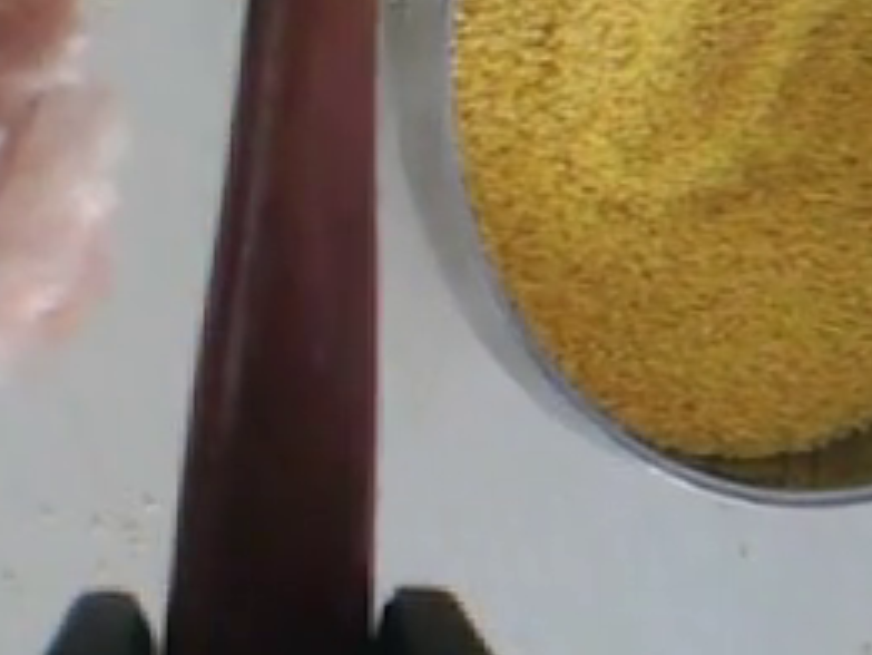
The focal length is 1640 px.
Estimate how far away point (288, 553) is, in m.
0.105
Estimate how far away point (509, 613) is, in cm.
32.8
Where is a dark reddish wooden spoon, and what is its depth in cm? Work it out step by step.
Position in the image: (272, 559)
Opposite edges: (214, 265), (377, 277)
Span in the image = √((377 - 214)² + (277 - 265)²) = 163 px
Physical span ≈ 1.1 cm
Distance = focal length × physical span / span in the image = 1640 × 1.1 / 163 = 11.1 cm
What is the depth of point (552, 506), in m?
0.329
